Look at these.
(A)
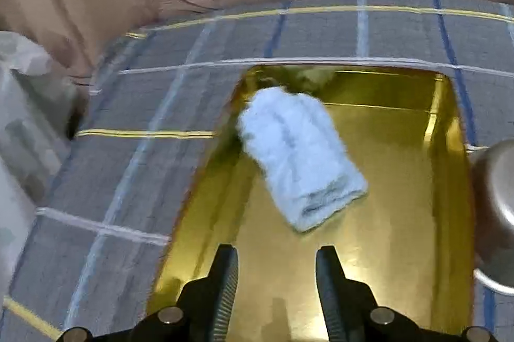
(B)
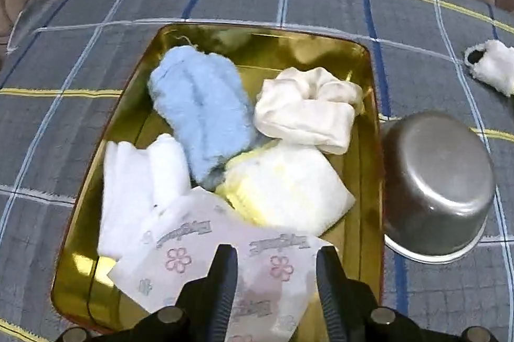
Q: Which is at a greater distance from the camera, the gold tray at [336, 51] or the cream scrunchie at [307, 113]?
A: The gold tray
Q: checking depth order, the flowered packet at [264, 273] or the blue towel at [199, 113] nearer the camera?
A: The flowered packet
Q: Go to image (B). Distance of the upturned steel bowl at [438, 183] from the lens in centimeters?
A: 19.5 centimeters
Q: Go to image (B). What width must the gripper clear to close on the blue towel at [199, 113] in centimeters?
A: 6.1 centimeters
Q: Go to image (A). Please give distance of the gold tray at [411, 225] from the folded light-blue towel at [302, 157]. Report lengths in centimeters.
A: 9.3 centimeters
